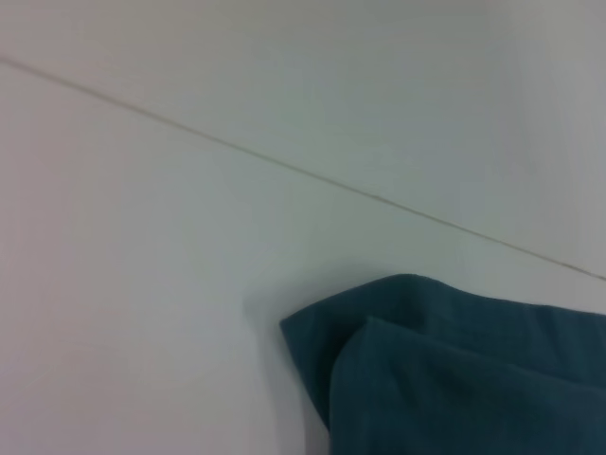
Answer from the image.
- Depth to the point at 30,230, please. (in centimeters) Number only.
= 22.3
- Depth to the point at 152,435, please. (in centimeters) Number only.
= 19.8
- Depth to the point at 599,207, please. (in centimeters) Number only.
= 43.7
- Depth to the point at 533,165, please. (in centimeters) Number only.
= 43.0
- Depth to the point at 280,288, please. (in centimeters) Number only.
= 25.9
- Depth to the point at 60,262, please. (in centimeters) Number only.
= 22.0
